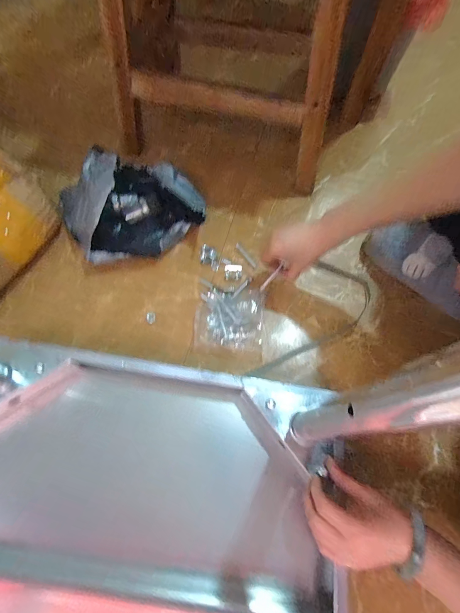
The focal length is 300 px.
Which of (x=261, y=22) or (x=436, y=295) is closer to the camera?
(x=436, y=295)

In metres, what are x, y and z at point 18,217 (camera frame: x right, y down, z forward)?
(-0.327, -0.137, 0.464)

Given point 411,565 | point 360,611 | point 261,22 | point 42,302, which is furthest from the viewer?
point 261,22

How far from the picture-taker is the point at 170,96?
533 mm

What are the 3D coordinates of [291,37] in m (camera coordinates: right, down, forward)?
(0.115, -0.506, 0.564)

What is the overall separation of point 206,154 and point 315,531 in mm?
651

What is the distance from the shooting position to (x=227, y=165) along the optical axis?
641 millimetres

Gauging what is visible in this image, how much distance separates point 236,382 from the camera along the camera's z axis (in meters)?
0.396

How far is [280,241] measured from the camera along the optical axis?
42.1cm

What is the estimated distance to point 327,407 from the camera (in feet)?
1.253

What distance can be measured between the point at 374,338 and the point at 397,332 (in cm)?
3.9

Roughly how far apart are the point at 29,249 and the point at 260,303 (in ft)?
1.260

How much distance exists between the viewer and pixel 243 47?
613 millimetres

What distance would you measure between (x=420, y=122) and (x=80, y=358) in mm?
881

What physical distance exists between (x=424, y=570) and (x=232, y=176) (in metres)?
0.678

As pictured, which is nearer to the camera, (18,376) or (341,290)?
(18,376)

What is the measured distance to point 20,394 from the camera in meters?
0.382

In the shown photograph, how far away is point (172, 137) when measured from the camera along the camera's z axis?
1.996 ft

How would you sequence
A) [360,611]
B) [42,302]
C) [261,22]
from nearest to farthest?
[360,611] < [42,302] < [261,22]

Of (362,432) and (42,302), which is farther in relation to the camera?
(42,302)

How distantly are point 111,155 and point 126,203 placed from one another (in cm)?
10.0

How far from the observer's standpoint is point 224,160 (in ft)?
2.076

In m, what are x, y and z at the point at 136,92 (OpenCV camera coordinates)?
(-0.169, -0.388, 0.543)
